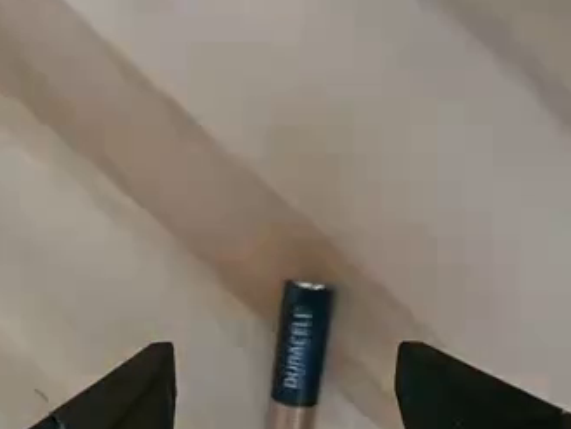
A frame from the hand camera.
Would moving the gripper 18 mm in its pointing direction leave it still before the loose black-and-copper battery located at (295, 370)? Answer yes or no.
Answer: yes
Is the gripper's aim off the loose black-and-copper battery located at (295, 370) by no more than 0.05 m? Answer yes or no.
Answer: yes
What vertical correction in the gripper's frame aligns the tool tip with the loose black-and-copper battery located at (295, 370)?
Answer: down: 25 mm
